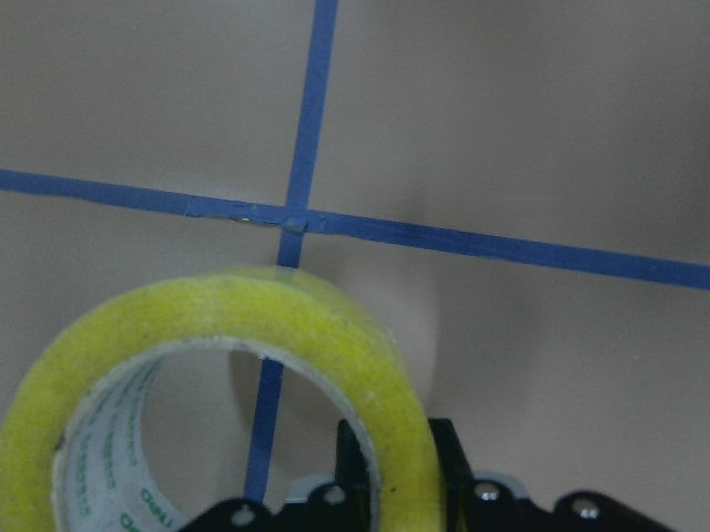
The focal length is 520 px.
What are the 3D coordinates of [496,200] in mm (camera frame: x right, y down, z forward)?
(60, -29, 223)

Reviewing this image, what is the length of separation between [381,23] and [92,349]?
0.589ft

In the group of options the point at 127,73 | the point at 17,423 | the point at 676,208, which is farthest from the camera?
the point at 127,73

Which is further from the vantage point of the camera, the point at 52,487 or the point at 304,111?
the point at 304,111

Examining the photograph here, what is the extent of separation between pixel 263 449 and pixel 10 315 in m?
0.138

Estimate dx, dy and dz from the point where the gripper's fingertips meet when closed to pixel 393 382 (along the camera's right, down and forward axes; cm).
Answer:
(-0.3, -3.0, -3.5)

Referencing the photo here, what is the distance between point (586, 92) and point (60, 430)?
22.5cm

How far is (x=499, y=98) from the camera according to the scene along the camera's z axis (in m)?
0.222

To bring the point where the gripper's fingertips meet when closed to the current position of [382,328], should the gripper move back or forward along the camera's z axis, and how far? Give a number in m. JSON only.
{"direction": "forward", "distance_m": 0.066}

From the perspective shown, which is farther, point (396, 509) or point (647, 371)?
point (647, 371)

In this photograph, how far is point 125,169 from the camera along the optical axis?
0.239 metres

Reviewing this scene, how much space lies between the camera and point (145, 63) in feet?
0.779

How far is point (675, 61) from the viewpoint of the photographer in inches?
8.45

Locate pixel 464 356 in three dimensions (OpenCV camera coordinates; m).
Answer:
(0.047, 0.039, 0.225)

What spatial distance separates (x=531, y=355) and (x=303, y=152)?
134 millimetres

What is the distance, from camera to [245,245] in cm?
23.4

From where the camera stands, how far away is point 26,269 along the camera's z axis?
9.64 inches

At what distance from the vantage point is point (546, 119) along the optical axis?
22.0cm

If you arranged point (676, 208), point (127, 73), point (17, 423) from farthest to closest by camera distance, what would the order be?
1. point (127, 73)
2. point (676, 208)
3. point (17, 423)

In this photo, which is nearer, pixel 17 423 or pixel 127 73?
pixel 17 423

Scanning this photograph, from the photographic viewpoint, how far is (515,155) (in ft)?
0.727

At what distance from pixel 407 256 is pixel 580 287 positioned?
7.5cm

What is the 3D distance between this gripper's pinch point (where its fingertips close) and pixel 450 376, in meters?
0.072

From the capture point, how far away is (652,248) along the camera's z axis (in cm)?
21.7

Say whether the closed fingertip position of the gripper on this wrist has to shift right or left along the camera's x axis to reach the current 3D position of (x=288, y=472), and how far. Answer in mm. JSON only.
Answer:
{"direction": "left", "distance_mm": 43}

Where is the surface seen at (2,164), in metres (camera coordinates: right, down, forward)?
(-0.169, -0.050, 0.246)

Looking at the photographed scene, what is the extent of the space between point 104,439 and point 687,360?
0.730ft
